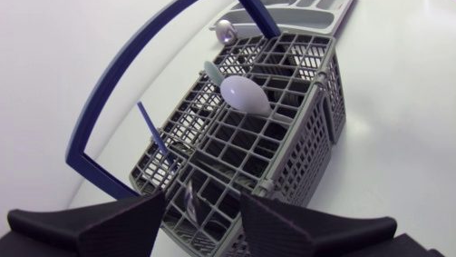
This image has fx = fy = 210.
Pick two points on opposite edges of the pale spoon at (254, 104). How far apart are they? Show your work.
Real size: about 2.0 cm
Opposite edges: (251, 114), (261, 89)
Size in pixels = sqrt((261 - 251)^2 + (114 - 89)^2) = 27 px
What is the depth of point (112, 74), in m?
0.11
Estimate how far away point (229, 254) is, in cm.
12.6
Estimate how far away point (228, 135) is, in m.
0.17
